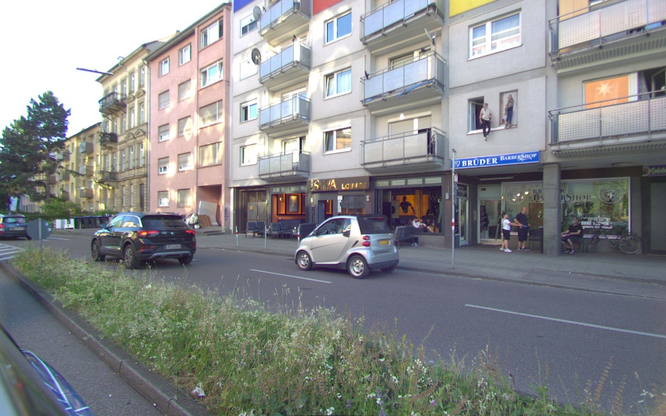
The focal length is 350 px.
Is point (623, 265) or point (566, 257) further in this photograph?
point (566, 257)

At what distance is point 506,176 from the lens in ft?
47.2

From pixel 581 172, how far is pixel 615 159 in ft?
7.19

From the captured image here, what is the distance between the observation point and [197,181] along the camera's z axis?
26055 mm

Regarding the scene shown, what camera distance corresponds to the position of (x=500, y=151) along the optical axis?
12.5m

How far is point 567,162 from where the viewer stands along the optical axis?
1181cm

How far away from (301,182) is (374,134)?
4996 mm

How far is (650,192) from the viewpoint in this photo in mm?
12064

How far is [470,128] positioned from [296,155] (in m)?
10.3

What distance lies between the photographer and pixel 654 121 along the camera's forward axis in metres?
9.25

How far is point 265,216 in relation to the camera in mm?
22364

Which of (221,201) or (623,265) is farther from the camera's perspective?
(221,201)

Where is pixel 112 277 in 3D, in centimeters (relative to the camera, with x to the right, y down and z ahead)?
(-456, 146, 733)

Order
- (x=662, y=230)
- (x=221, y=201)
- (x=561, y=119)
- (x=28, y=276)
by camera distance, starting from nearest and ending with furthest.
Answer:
(x=28, y=276)
(x=561, y=119)
(x=662, y=230)
(x=221, y=201)

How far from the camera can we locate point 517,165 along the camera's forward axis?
41.2 ft

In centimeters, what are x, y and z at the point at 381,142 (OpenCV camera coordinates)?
(232, -270, 1488)

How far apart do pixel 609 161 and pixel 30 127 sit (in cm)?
5118

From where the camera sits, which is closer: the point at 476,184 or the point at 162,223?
the point at 162,223

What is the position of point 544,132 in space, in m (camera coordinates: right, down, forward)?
(7.31, -2.43, 11.66)

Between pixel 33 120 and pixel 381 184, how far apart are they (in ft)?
140

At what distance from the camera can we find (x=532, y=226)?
1433 cm

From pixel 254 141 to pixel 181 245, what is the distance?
13.7 metres

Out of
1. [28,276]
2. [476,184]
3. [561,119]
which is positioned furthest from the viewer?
[476,184]
